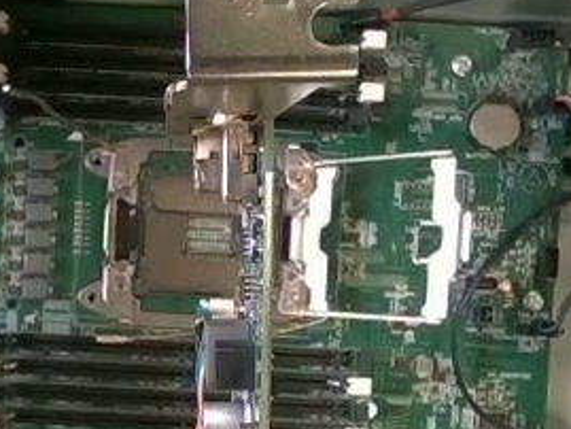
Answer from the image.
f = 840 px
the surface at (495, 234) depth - 357 mm.
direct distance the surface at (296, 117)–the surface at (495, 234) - 94 mm.
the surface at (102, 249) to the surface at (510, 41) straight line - 183 mm.
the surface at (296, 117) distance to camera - 348 mm.
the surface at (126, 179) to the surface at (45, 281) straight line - 52 mm.
